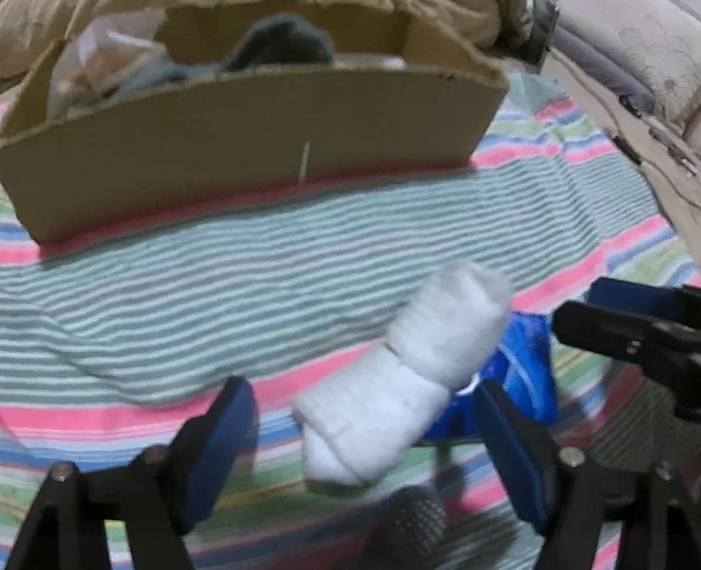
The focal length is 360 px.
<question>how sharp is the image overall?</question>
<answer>It's a bit soft and grainy, with fine detail smeared.</answer>
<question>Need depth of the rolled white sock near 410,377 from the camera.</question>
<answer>10.3 cm</answer>
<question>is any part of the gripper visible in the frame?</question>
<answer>Yes, at the bottom and right</answer>
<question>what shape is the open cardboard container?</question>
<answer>Rectangular, with low sides</answer>
